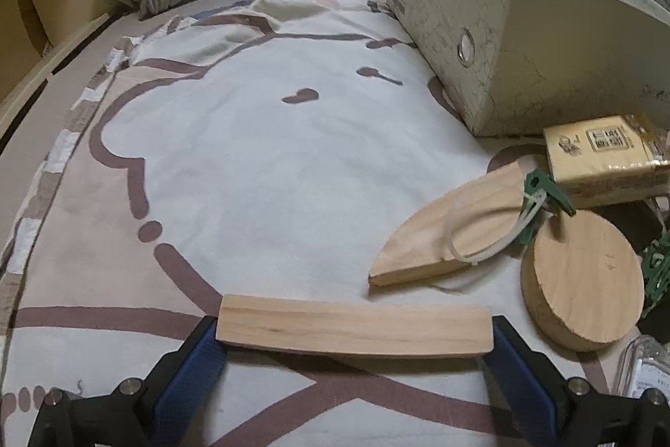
The horizontal direction the round wooden disc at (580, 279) must move in the image to reach the wood block at (315, 327) is left.
Centring the white box at (566, 42) horizontally in the photo means moving it to the left.
Vertical direction in the photo, the round wooden disc to the white box at (566, 42): up.
In image terms, the vertical direction the wood block at (315, 327) must move to reach the white box at (566, 42) is up.
